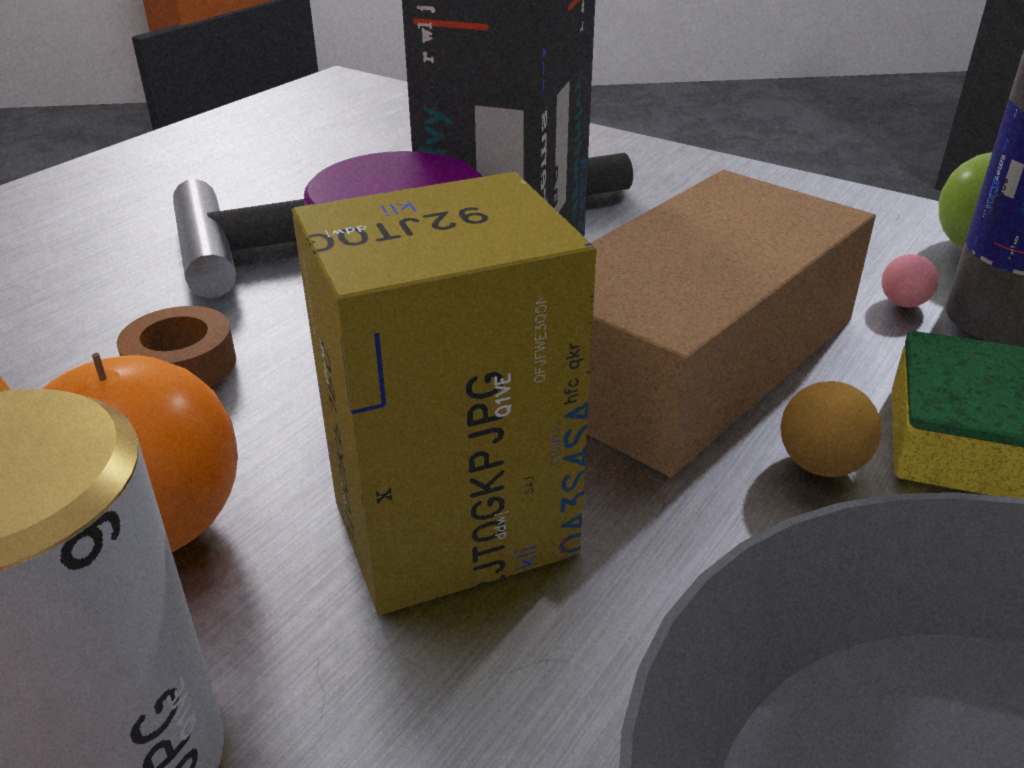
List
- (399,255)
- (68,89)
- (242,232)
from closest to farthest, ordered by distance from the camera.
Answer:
(399,255)
(242,232)
(68,89)

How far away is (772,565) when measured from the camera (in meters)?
0.30

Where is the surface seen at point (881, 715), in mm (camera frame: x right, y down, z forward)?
(117, 105, 294)

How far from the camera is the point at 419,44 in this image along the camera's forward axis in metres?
0.42

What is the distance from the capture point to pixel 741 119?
282.6 cm

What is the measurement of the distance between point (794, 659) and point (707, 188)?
0.867 ft

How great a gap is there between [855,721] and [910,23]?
3.32m

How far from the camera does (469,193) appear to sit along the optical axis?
314 millimetres

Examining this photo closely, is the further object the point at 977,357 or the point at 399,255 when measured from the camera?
the point at 977,357

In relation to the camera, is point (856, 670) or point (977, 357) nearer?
point (856, 670)

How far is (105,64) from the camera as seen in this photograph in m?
2.89

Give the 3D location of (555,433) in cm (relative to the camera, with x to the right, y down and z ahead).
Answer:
(1.5, 1.7, 31.7)

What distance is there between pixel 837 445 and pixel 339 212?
0.21 m

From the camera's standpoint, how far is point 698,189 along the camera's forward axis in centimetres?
48.6

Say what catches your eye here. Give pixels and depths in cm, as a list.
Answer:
- box (714, 310): 38.6 cm

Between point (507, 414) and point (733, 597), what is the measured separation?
0.09 meters

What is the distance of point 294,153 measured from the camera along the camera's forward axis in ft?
2.28

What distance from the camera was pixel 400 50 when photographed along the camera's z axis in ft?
9.73
